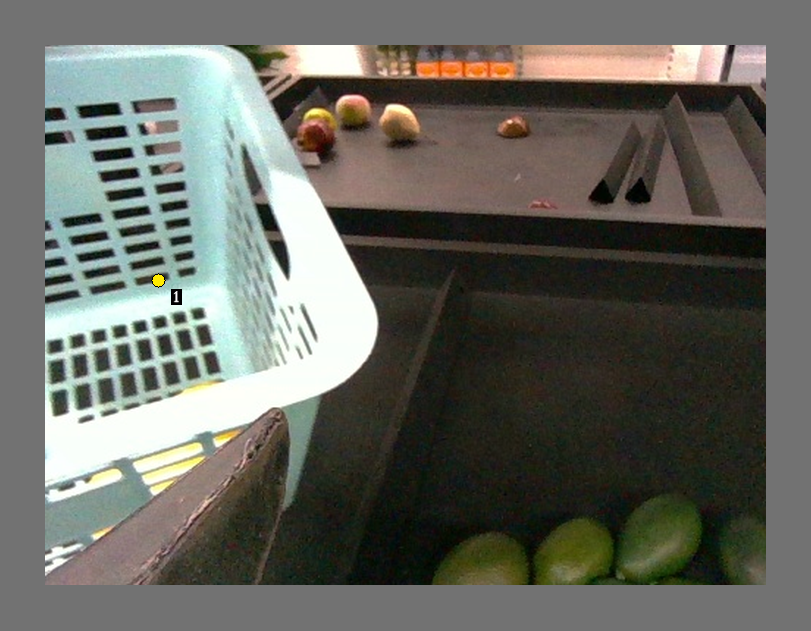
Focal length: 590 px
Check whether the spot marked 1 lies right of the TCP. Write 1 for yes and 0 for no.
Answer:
0
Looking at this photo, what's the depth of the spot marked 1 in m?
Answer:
The camera sees the spot marked 1 at a depth of 0.440 m.
